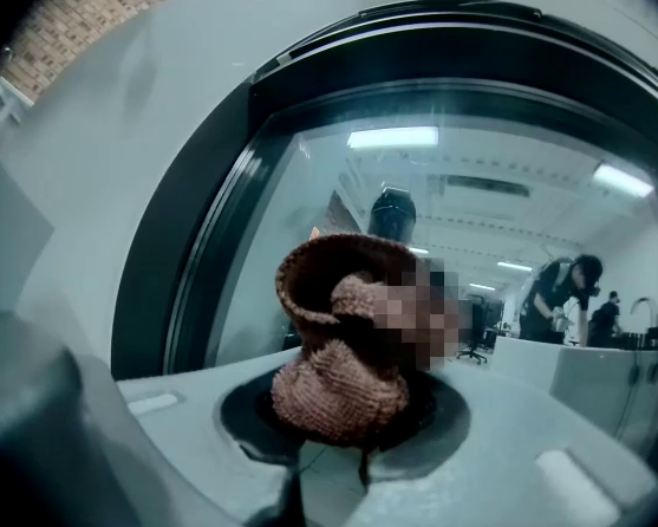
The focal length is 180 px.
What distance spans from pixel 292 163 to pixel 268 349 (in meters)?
0.52

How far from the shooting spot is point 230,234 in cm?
34.3

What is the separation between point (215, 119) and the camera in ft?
0.85

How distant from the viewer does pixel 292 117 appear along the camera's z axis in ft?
1.13

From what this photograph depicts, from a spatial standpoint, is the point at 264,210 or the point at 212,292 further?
the point at 264,210

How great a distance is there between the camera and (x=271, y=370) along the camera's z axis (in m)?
0.07

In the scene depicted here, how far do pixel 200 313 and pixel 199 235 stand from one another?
0.15 m

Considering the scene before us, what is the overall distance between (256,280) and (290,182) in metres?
0.26

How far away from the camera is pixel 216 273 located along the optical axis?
1.085ft

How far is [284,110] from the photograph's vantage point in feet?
1.07

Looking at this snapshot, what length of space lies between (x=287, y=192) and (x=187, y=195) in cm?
23.9

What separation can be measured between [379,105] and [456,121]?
14.7 cm

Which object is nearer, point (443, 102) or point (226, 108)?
point (443, 102)

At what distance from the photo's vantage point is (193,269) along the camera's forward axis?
0.29 m

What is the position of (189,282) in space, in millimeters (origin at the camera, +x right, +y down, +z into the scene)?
(-256, 37, 288)

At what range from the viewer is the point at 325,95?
0.27m

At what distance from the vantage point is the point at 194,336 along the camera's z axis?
302 millimetres

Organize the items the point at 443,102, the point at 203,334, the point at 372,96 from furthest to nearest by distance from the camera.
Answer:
the point at 203,334 → the point at 372,96 → the point at 443,102

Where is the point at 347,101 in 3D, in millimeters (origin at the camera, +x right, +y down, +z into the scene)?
(29, -312, 267)

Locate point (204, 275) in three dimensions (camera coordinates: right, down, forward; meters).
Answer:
(-0.238, 0.025, 0.311)

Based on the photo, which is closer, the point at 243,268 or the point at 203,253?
the point at 203,253

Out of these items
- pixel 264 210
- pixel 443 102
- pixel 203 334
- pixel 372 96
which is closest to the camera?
pixel 443 102

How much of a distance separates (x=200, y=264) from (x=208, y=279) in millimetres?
35
